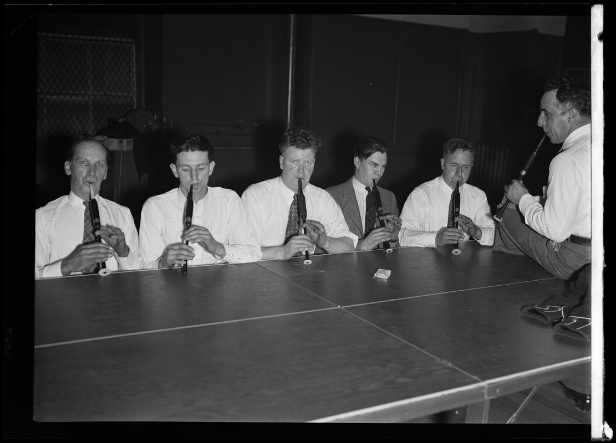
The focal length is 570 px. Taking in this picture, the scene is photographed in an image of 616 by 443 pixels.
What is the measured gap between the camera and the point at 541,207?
8.57 ft

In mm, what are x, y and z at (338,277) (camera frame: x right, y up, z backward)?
(132, -241, -2482)

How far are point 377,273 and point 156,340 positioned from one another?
1087mm

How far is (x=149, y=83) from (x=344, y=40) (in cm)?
211

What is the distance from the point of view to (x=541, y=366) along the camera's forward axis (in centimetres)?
169

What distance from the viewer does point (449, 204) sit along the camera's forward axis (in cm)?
379

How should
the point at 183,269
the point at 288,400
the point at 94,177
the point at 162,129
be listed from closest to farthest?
the point at 288,400 < the point at 183,269 < the point at 94,177 < the point at 162,129

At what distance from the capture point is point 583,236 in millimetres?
2545

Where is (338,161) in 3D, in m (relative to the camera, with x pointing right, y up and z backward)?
(0.34, 0.67, -6.37)

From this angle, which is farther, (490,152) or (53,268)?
(490,152)

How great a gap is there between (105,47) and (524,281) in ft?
14.4

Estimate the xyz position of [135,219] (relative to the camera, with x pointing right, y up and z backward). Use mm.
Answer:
(-1485, 21, -4945)

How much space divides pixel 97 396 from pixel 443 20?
20.6 feet

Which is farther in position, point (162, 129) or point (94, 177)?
point (162, 129)

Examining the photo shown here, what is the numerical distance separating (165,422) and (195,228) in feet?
3.80

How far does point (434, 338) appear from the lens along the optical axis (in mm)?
1844

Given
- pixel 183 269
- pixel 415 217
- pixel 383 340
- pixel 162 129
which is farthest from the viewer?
pixel 162 129

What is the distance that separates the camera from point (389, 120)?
21.9ft

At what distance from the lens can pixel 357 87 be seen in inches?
252

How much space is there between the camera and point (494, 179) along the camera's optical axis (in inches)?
267

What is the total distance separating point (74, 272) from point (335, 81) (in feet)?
14.2

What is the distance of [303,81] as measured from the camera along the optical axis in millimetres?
6086

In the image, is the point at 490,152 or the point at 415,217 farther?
the point at 490,152
